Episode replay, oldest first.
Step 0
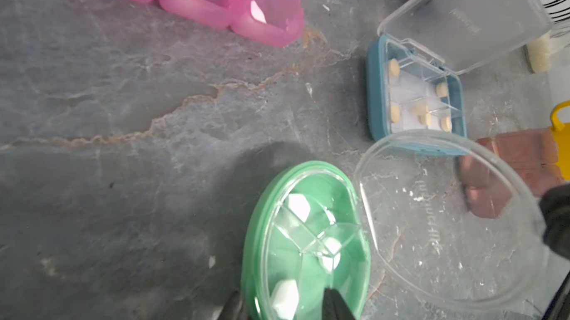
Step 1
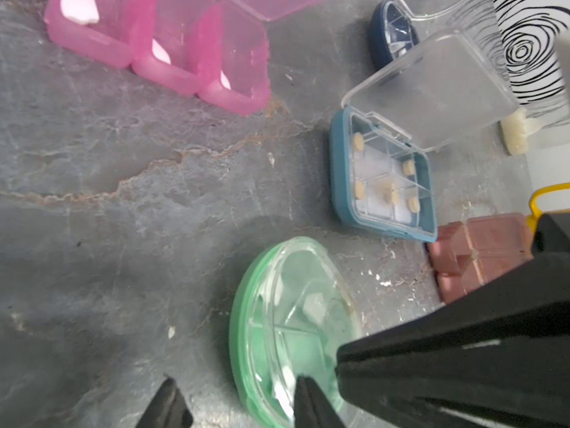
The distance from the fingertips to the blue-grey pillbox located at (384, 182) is 183 millimeters.
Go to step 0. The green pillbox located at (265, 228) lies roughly 23 millimeters from the fingertips.
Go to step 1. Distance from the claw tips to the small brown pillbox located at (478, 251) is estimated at 269 millimeters.
